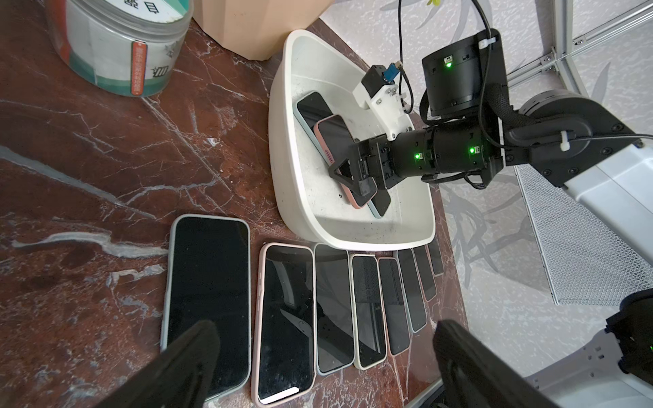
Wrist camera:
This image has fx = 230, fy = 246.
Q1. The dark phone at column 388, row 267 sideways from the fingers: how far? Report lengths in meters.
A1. 0.120 m to the right.

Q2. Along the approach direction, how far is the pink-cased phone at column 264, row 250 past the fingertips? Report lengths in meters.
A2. Roughly 0.149 m ahead of the tips.

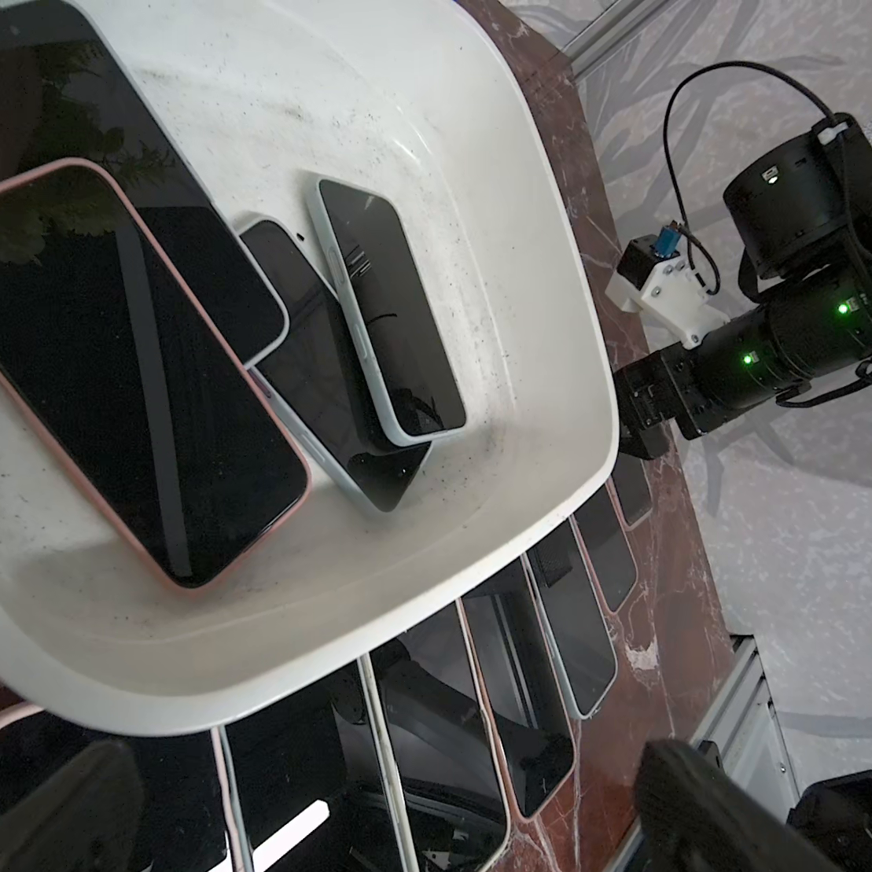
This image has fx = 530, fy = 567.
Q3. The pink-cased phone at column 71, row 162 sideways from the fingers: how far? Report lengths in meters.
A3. 0.114 m to the left.

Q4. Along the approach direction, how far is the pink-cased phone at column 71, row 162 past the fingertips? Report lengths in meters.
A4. Roughly 0.157 m ahead of the tips.

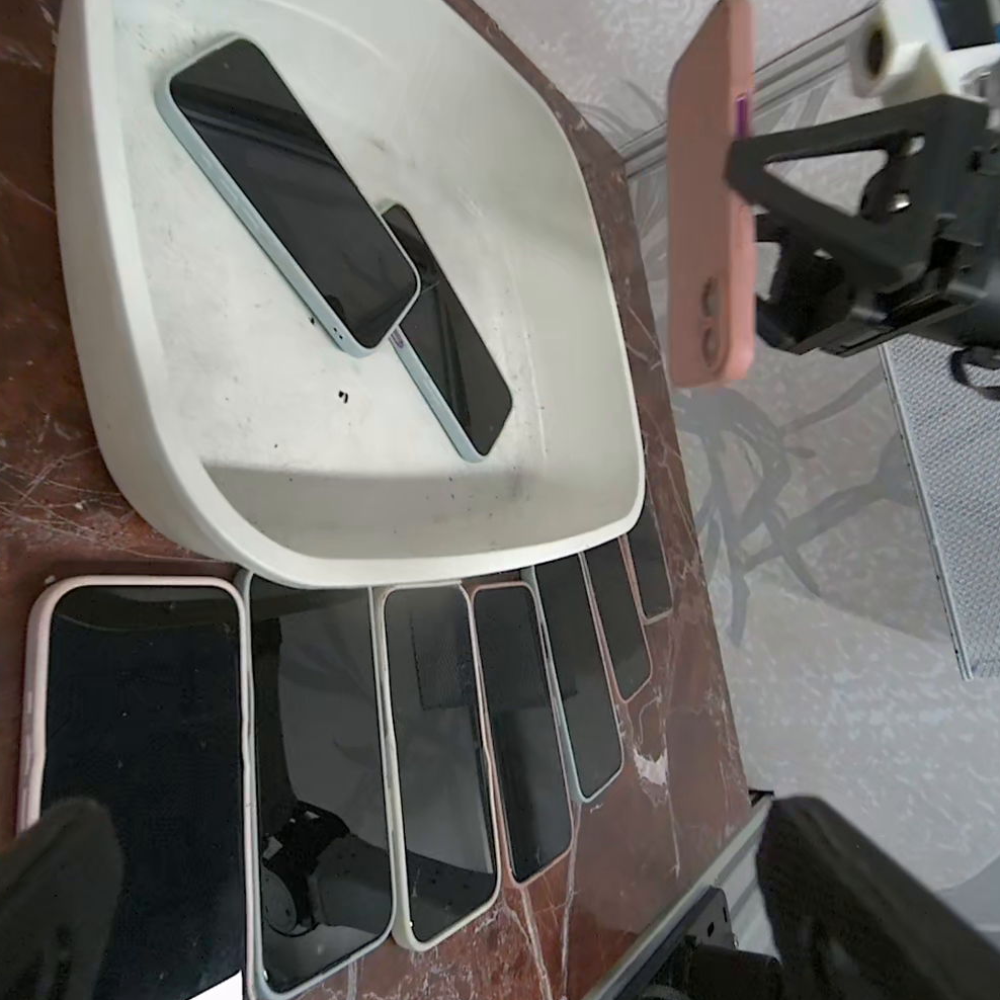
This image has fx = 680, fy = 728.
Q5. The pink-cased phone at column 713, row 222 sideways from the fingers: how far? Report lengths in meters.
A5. 0.116 m to the right.

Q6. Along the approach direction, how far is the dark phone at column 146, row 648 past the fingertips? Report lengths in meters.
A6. Roughly 0.119 m ahead of the tips.

